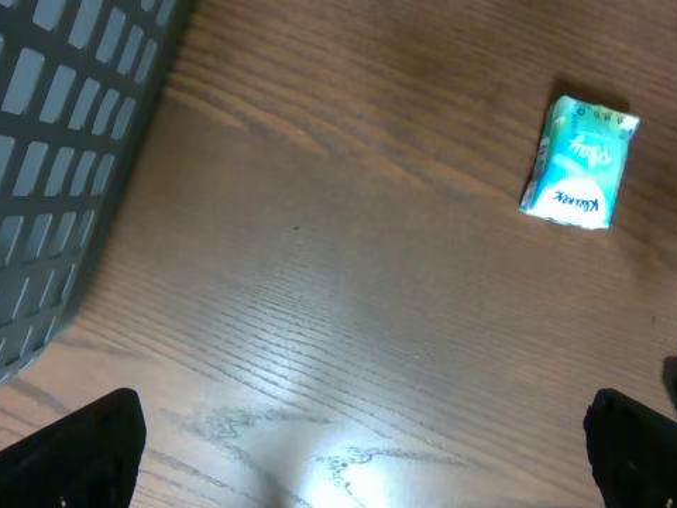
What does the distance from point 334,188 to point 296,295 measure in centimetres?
8.1

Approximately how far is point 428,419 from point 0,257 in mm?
276

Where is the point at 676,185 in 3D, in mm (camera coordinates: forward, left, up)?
(303, -234, 47)

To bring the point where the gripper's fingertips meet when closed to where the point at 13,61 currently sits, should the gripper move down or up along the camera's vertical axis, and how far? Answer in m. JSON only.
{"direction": "up", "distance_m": 0.105}

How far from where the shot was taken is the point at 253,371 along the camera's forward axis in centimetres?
34.0

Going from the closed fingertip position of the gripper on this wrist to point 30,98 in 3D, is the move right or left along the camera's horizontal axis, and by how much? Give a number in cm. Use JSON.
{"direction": "left", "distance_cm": 12.9}

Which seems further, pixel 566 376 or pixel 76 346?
pixel 76 346

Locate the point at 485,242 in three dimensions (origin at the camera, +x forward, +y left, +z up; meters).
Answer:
(0.317, -0.104, 0.008)

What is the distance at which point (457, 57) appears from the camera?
0.309 metres

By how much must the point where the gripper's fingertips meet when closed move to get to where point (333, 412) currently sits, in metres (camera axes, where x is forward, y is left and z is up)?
(0.242, 0.007, -0.083)

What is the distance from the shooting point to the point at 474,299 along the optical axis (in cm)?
32.1

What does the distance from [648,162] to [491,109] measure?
11.5cm

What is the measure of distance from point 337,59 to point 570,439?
318mm

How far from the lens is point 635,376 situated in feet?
1.035

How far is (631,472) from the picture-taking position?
0.255 ft

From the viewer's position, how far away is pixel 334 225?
326mm

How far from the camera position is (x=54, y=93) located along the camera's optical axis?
206mm

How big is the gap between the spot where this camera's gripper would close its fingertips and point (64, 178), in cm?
21.8

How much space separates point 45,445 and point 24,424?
1.188 feet

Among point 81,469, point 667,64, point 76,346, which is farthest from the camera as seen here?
point 76,346

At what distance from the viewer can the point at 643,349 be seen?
31.4 centimetres

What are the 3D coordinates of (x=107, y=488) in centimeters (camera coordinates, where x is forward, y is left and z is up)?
(8.6, 4.3, -4.4)

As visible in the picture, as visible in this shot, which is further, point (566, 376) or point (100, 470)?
point (566, 376)

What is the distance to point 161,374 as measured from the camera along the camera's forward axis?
34.6 centimetres

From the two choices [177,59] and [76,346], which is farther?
[76,346]

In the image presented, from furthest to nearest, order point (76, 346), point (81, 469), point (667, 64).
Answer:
point (76, 346) → point (667, 64) → point (81, 469)

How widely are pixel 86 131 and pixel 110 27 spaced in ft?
0.176
